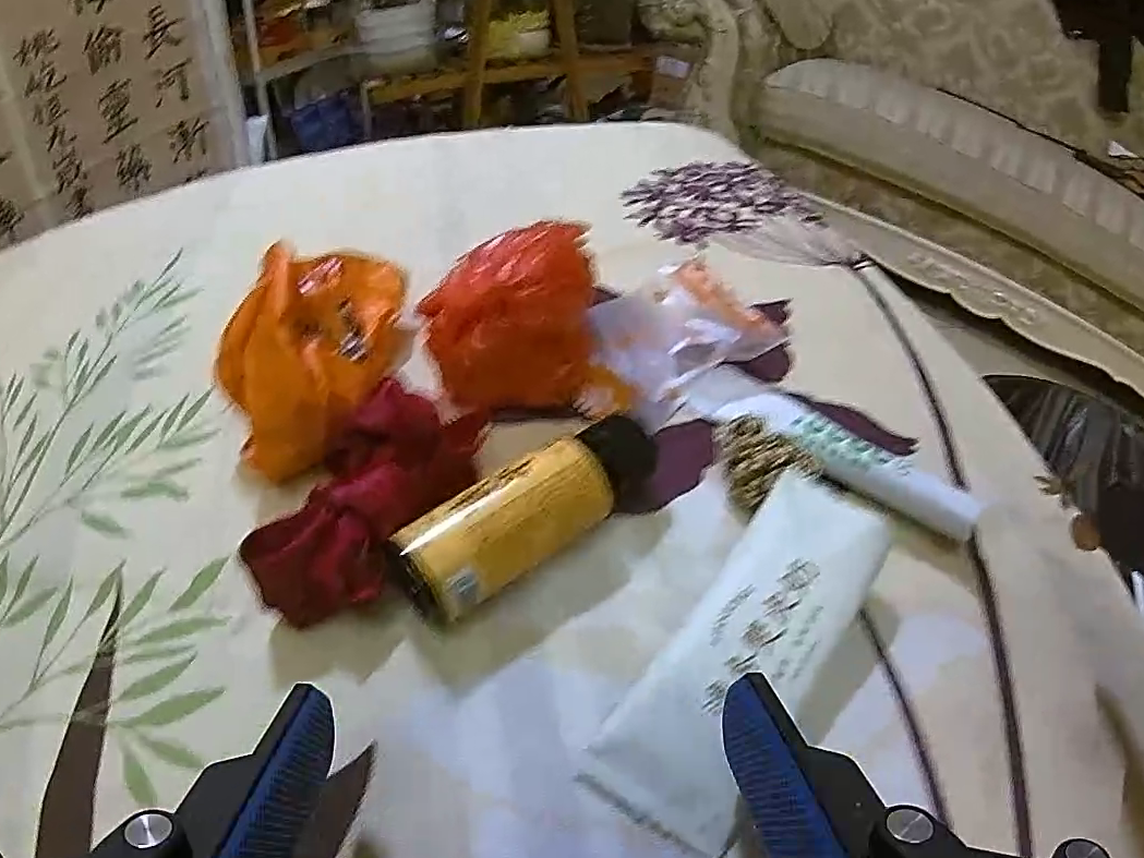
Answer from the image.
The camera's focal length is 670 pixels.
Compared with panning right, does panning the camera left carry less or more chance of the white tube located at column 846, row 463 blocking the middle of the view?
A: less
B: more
A: less
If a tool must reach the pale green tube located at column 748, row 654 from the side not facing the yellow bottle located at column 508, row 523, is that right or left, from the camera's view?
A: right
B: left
A: right
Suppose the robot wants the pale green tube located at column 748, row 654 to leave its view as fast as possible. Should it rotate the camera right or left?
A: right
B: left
B: left
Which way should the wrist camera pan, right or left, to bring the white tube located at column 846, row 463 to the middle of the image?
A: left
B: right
B: right
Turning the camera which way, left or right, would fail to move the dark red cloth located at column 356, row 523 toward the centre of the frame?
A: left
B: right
B: right
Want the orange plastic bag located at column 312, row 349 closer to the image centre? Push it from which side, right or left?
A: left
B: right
A: left
